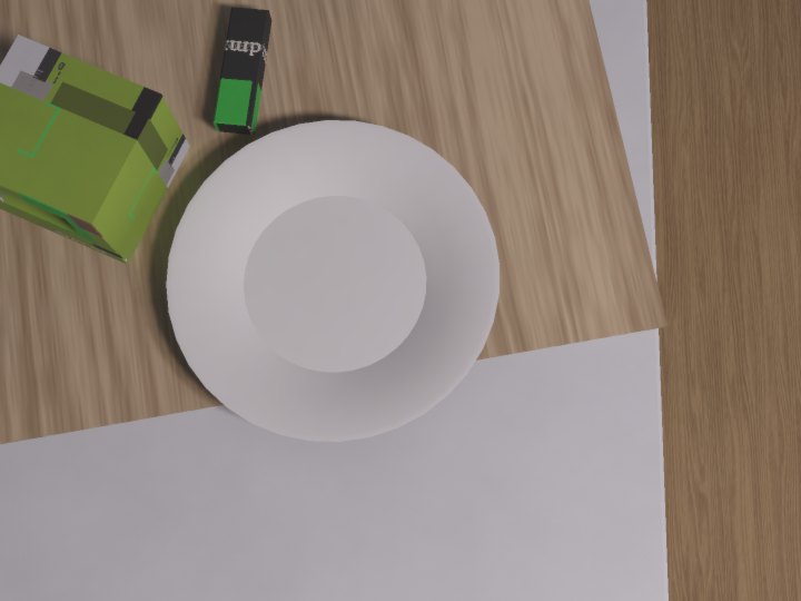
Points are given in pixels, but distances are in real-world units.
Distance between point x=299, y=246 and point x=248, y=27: 115 millimeters
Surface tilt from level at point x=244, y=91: 0°
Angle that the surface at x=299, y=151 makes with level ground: 19°
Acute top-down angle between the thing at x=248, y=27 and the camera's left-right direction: 84°
